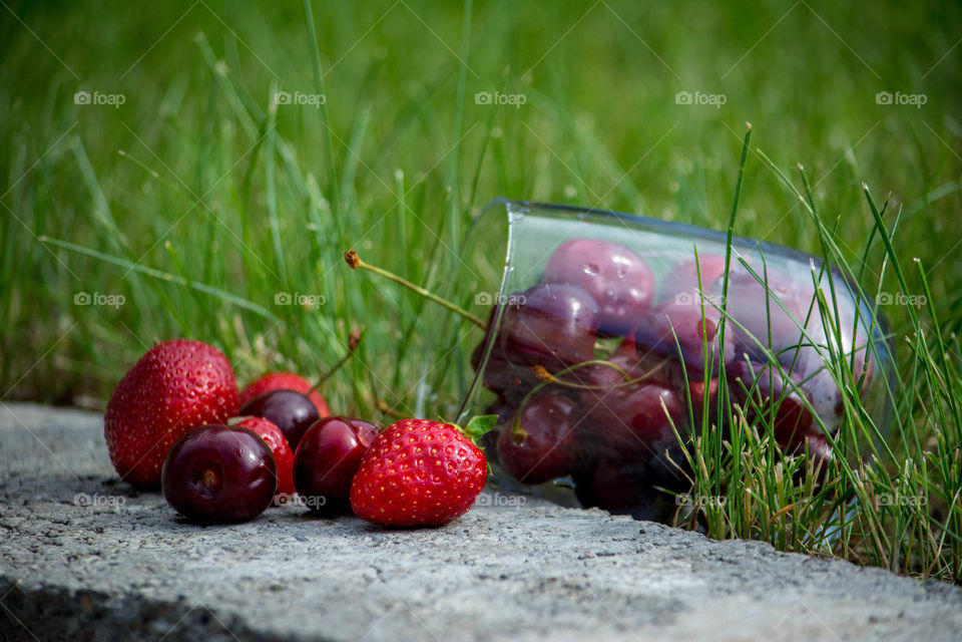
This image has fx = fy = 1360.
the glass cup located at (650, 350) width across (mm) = 63
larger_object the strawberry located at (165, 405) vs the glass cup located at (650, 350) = glass cup
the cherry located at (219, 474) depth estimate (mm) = 269
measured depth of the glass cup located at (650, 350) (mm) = 282
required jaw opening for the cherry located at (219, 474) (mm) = 23
